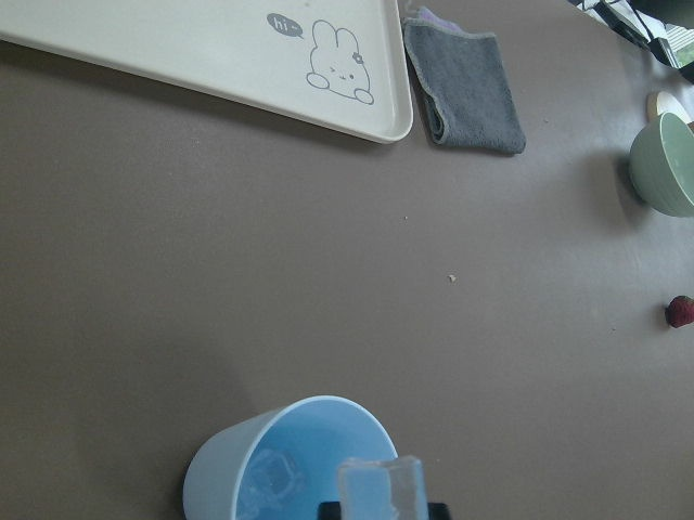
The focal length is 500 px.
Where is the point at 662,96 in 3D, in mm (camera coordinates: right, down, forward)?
(471, -249, 752)

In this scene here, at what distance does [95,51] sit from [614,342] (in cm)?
49.8

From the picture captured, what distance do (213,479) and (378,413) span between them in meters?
0.138

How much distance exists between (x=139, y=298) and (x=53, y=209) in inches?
2.26

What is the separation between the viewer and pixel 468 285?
1.298 ft

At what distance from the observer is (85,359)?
9.03 inches

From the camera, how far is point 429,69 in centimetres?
43.0

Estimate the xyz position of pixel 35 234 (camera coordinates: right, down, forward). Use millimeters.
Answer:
(-144, -13, 232)

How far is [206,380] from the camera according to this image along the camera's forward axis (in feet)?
0.847

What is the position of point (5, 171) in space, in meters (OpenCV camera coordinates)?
(-0.157, -0.042, 0.232)

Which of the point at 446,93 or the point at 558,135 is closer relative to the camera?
the point at 446,93

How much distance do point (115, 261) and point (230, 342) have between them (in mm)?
71

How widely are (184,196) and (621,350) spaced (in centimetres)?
44.4

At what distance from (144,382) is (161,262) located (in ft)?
0.201

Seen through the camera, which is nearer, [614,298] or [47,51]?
[47,51]

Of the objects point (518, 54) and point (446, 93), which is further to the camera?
point (518, 54)

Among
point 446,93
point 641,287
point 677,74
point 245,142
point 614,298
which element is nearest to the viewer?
point 245,142

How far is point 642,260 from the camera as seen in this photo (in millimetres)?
584

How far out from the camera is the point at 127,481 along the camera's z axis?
0.740 ft

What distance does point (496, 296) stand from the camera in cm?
41.2

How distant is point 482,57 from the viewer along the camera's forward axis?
48.2 centimetres

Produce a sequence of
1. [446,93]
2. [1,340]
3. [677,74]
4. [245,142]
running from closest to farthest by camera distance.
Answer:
[1,340], [245,142], [446,93], [677,74]

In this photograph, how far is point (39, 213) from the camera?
23.5 centimetres
